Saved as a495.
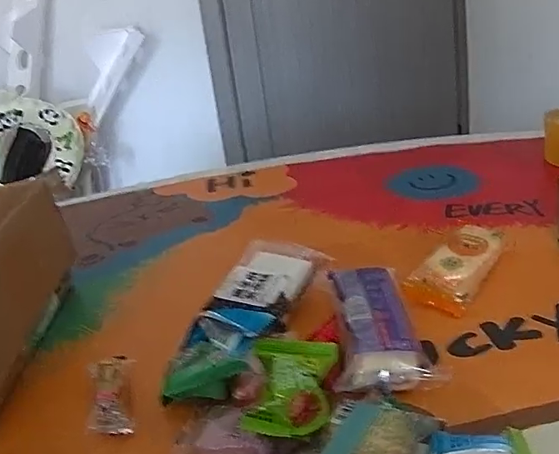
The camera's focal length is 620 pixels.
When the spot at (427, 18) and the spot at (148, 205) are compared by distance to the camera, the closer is the spot at (148, 205).
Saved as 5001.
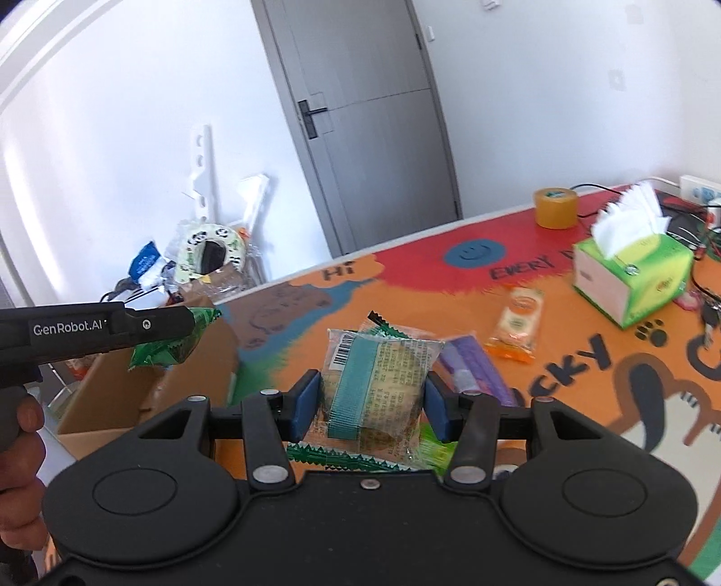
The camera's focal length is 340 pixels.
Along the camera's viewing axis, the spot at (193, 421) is 7 cm out.
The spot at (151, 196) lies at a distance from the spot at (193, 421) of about 214 cm.
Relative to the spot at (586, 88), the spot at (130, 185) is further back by 95 cm.
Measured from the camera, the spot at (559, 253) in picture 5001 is 43 cm away.
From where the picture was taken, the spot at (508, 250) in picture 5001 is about 47 cm away.
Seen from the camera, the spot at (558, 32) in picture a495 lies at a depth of 136 cm.
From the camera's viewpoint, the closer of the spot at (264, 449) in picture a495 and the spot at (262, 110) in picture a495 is the spot at (264, 449) in picture a495.
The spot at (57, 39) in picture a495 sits 194 cm from the camera.
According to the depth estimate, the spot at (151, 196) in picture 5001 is 166 cm from the camera.
